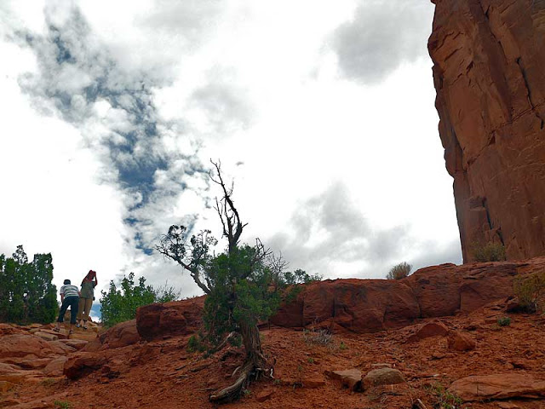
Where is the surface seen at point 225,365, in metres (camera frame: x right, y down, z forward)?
(-1.37, 4.66, 10.88)

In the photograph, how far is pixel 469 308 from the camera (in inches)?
488

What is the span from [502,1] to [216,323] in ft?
93.7

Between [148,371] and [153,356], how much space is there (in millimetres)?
1158

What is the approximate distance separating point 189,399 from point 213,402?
906 millimetres

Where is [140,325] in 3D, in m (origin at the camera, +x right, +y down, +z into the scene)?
(-5.37, 4.96, 15.30)

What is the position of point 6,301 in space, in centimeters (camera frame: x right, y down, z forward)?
(-2100, 763, 2958)

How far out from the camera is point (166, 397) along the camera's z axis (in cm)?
977

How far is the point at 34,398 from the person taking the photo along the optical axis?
11211mm

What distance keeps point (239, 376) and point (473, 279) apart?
8725 mm

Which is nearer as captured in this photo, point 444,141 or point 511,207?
point 511,207

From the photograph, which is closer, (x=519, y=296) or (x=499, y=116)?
(x=519, y=296)

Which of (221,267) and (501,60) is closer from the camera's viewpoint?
(221,267)

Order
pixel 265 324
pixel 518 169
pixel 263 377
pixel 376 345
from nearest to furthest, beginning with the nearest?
1. pixel 263 377
2. pixel 376 345
3. pixel 265 324
4. pixel 518 169

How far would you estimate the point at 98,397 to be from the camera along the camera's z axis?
34.9 feet

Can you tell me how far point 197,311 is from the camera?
600 inches

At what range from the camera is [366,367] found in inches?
374

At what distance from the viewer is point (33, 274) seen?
32.7m

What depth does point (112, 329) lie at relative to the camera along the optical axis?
1709cm

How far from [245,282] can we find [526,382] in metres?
6.20

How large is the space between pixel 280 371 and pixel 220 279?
2.84 metres

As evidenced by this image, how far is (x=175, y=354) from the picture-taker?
507 inches

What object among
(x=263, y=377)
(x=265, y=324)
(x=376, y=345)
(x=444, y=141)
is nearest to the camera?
(x=263, y=377)
